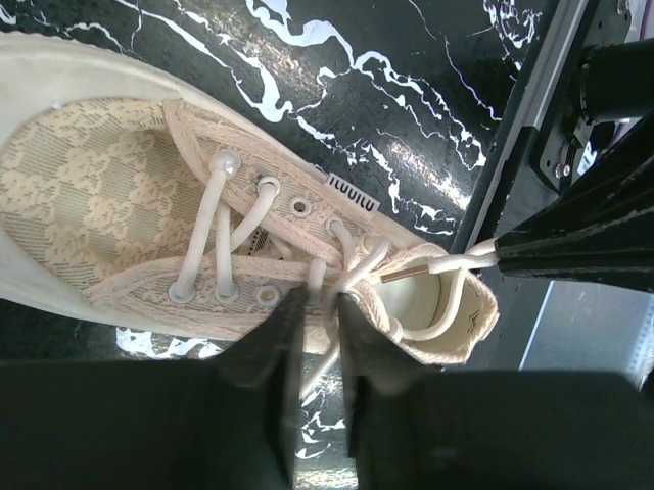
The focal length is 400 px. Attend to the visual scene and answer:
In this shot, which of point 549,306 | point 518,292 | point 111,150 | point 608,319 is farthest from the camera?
point 608,319

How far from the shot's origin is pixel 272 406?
7.8cm

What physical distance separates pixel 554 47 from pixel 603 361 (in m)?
0.417

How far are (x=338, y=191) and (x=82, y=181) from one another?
0.091 meters

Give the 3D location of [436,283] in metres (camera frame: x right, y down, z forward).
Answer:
(0.063, 0.020, 0.233)

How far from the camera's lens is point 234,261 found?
141 millimetres

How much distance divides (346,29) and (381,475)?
0.224 metres

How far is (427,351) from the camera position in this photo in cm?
18.9

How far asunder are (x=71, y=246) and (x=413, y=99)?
0.704ft

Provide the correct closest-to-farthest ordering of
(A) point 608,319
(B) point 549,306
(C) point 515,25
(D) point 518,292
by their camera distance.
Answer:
(C) point 515,25
(D) point 518,292
(B) point 549,306
(A) point 608,319

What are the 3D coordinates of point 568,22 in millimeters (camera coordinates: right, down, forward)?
(215, -202, 352)

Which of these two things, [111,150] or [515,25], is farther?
[515,25]

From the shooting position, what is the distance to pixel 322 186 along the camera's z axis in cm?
16.0

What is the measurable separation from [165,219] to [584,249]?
147 millimetres

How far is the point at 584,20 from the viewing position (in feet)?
1.168

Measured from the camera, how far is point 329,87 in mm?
221

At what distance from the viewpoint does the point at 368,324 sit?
0.110 m

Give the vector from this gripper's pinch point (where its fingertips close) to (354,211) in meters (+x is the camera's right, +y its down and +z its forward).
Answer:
(0.012, -0.034, 0.014)

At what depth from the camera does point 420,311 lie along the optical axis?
234 millimetres

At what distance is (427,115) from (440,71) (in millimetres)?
32

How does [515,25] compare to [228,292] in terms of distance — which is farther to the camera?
[515,25]

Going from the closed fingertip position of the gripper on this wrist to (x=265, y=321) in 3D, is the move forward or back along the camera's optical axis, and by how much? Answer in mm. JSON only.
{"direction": "back", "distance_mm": 40}

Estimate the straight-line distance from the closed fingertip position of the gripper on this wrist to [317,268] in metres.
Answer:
0.013

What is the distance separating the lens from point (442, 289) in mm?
231

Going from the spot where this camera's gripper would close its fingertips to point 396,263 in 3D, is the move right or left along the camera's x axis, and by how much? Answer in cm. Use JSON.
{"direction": "right", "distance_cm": 3.0}

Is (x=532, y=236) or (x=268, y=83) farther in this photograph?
(x=268, y=83)

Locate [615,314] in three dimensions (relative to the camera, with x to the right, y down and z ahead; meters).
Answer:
(0.388, 0.089, 0.532)
